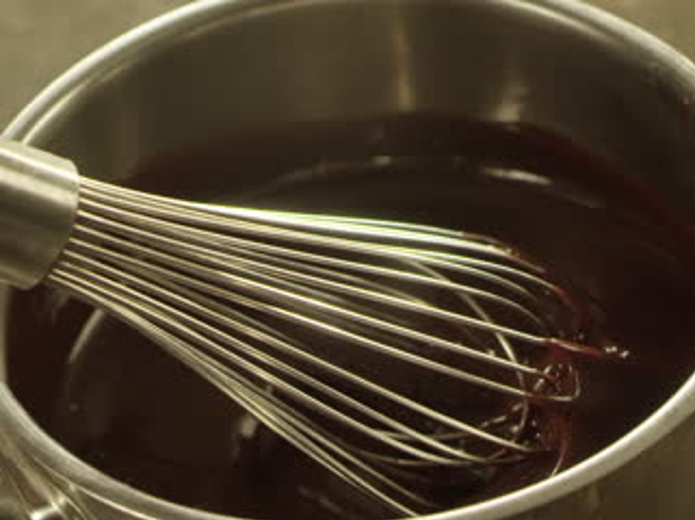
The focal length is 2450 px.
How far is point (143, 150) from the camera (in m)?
0.564
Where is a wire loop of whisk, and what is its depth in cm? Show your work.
Position in the image: (341, 330)
Edges: (68, 243), (570, 399)
Size in the image = √((570 − 68)² + (399 − 243)²) = 526 px
Actual size ≈ 11.0 cm
Distance = focal length × actual size ÷ size in the image = 2450 × 11.0 ÷ 526 = 51.2 cm
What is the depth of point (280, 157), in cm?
58.6
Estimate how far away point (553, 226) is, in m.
0.570
